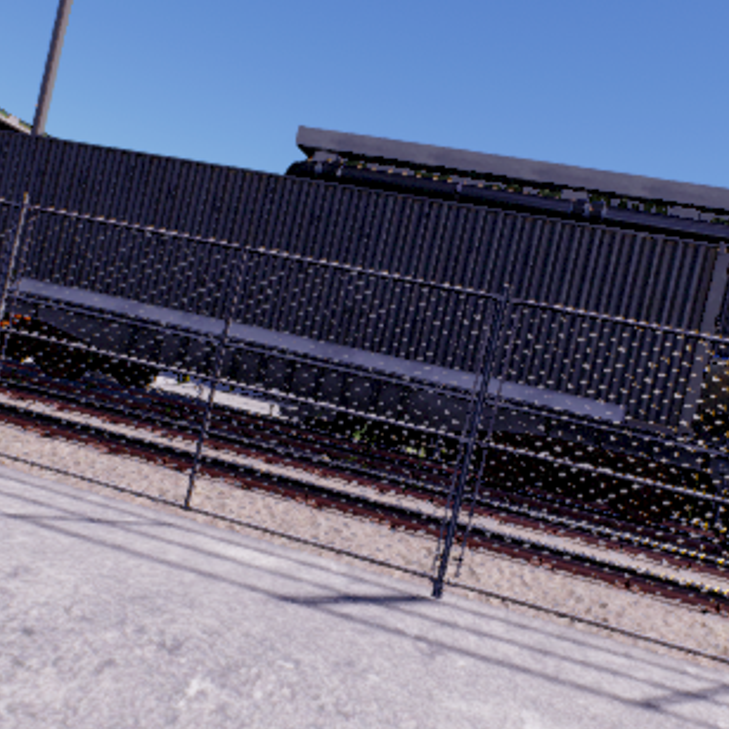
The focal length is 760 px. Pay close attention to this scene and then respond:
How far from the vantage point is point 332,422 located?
62.0 feet

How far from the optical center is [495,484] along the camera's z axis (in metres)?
10.7

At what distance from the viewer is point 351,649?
3.91 metres

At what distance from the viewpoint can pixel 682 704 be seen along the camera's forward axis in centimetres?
405

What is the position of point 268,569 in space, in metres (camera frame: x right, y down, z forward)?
(-0.63, 1.41, 5.17)

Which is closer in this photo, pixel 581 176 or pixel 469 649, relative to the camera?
pixel 469 649

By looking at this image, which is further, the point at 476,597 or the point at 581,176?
the point at 581,176

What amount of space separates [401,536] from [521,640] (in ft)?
6.08

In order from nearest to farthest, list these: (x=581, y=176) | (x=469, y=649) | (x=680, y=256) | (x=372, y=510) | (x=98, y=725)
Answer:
(x=98, y=725), (x=469, y=649), (x=372, y=510), (x=680, y=256), (x=581, y=176)

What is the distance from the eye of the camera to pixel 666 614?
553cm

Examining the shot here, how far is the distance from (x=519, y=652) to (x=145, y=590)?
220 centimetres

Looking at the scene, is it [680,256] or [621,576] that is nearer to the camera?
[621,576]

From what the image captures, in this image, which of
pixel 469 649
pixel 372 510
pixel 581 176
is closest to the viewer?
pixel 469 649

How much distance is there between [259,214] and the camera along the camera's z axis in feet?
39.8

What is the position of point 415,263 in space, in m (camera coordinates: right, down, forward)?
(0.80, -1.45, 11.22)

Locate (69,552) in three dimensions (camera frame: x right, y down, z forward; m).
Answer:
(-1.74, 1.14, 4.65)

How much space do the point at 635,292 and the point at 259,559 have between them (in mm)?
7019

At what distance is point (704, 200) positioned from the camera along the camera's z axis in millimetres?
25885

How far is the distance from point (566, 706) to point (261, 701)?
61.7 inches

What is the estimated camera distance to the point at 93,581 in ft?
13.8

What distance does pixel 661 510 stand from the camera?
392 inches

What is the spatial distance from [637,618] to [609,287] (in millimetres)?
5919

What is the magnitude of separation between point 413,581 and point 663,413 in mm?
5880
